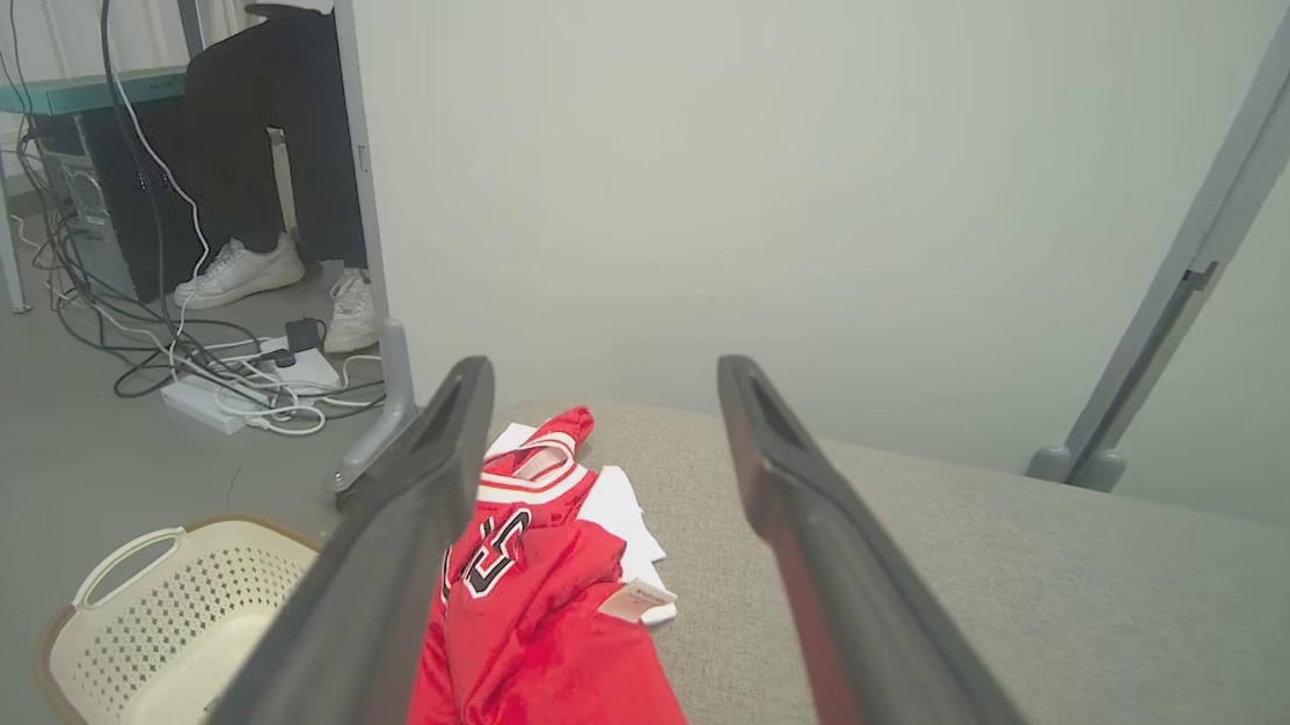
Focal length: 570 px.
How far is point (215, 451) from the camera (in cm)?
99.4
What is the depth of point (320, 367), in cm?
120.2
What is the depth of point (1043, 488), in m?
0.458
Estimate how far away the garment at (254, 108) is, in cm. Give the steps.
Physical size ~ 50.8 cm
Endpoints: (244, 31), (273, 247)
Apparent size = sqrt((273 - 244)**2 + (247 - 31)**2) = 218 px
Depth = focal length * physical size / apparent size = 570 * 50.8 / 218 = 132.8 cm
